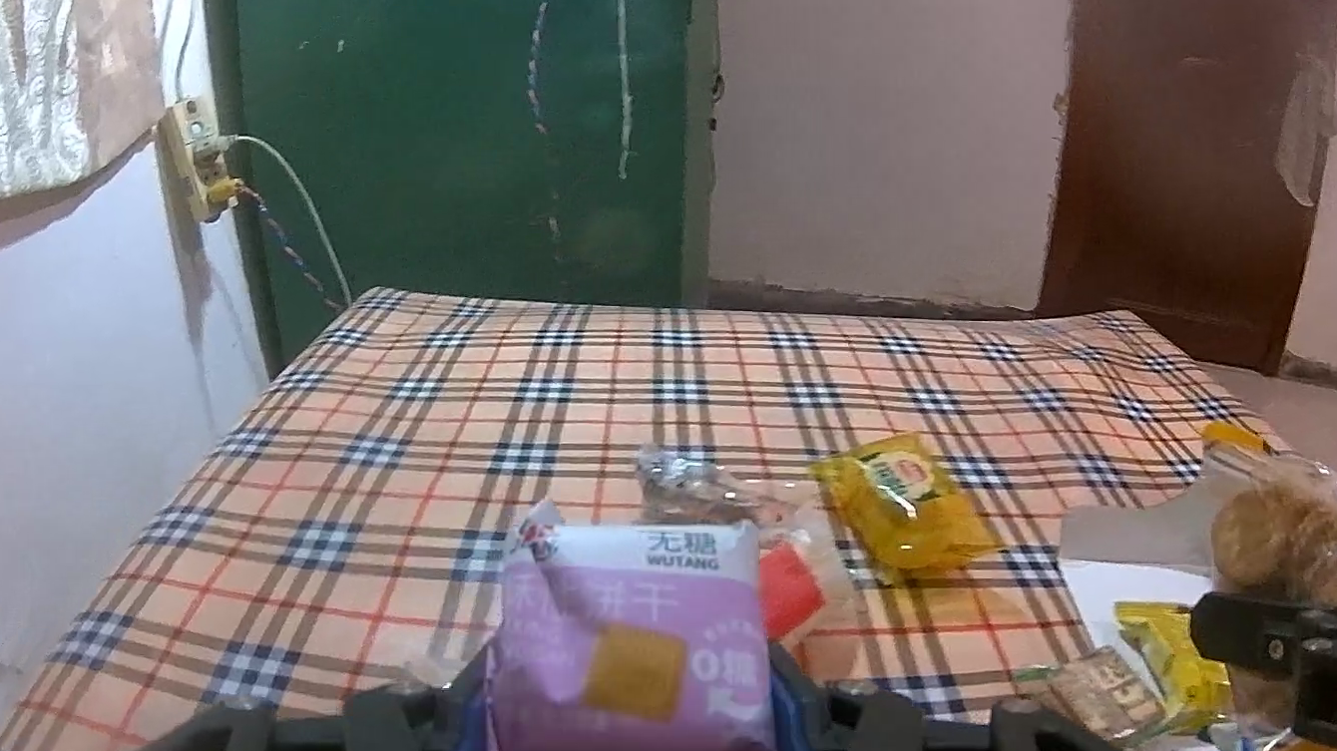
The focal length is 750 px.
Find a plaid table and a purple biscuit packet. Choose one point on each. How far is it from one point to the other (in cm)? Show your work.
Plaid table: at (442, 422), depth ~ 48.7 cm
Purple biscuit packet: at (637, 646), depth ~ 11.8 cm
Offset across the image ~ 14.7 cm
Depth offset = 48.7 - 11.8 = 36.9 cm
Total distance = sqrt(offset across the image**2 + depth offset**2) = sqrt(14.7**2 + 36.9**2) = 39.7 cm
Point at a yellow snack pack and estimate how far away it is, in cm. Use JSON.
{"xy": [906, 507], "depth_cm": 34.6}
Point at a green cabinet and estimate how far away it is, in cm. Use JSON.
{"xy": [482, 43], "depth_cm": 71.3}
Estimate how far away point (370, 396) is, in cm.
51.5
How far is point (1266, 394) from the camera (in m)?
1.480
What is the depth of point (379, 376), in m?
0.548
